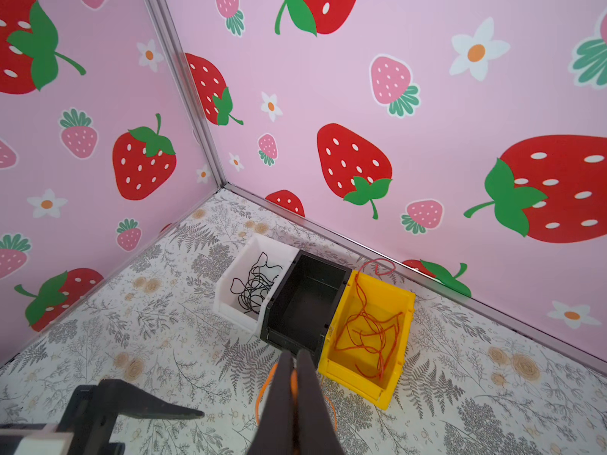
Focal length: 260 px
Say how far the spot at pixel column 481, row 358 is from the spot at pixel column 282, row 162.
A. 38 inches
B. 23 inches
B. 23 inches

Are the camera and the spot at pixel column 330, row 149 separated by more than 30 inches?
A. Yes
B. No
B. No

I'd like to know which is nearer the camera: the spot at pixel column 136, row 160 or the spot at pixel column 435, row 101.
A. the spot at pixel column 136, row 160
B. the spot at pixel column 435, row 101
B. the spot at pixel column 435, row 101

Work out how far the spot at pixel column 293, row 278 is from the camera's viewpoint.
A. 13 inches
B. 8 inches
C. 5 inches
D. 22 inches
D. 22 inches

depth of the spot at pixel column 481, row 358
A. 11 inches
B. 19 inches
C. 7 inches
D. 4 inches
B. 19 inches

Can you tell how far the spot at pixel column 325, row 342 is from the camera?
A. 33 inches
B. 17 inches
B. 17 inches

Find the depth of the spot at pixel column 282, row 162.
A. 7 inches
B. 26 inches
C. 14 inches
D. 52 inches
B. 26 inches

